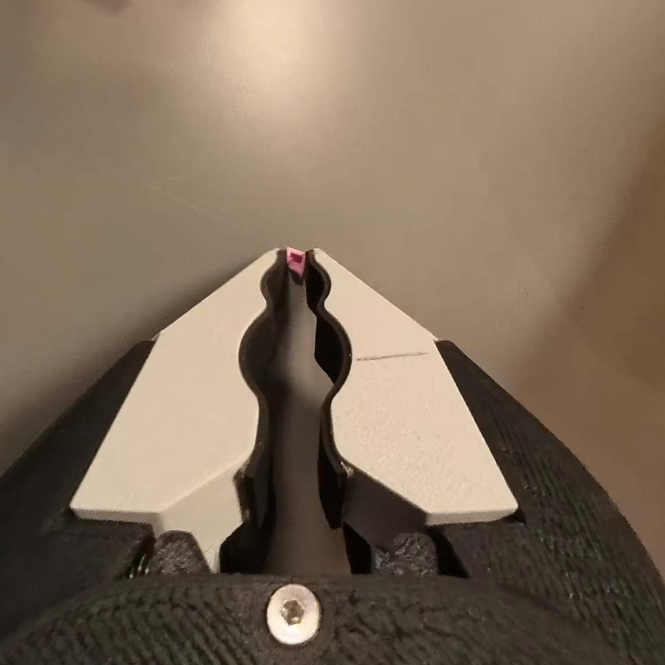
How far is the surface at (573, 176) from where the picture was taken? 17 centimetres or so.
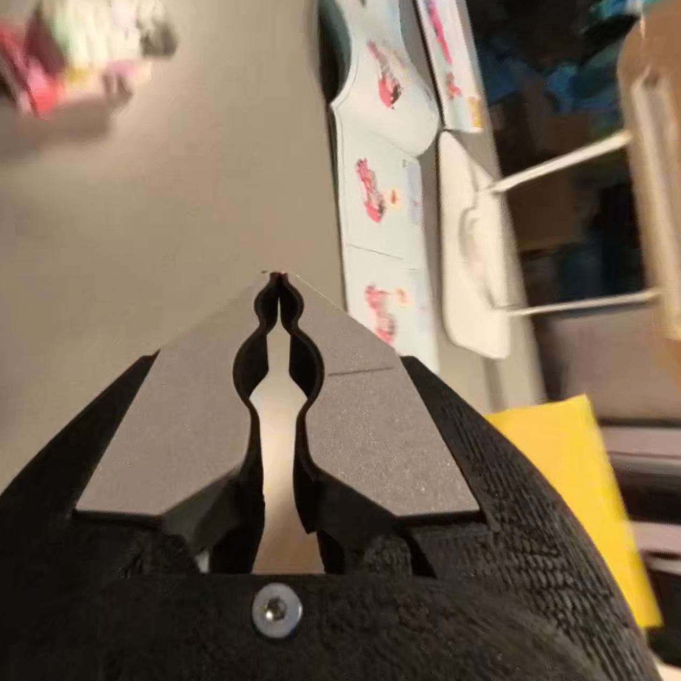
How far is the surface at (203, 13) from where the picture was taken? 21 centimetres or so.
